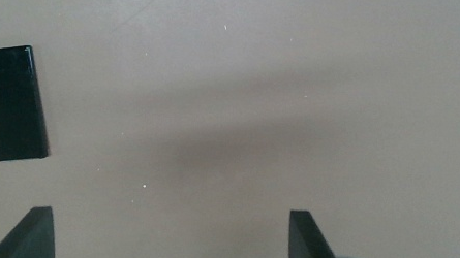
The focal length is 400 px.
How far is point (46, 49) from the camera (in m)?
0.543
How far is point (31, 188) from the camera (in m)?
0.569
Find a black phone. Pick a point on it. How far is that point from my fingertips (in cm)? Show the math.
Where the fingertips would meet: pixel (175, 219), depth: about 16.4 cm
Black phone: pixel (7, 67), depth: about 54.3 cm
Forward = object depth - fingertip depth = 54.3 - 16.4 = 37.9 cm
Right of the fingertips: about -25.4 cm
Down from the fingertips: about -6.8 cm
Distance = sqrt(forward^2 + right^2 + down^2) = sqrt(37.9^2 + (-25.4)^2 + (-6.8)^2) = 46.1 cm
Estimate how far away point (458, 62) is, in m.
0.540
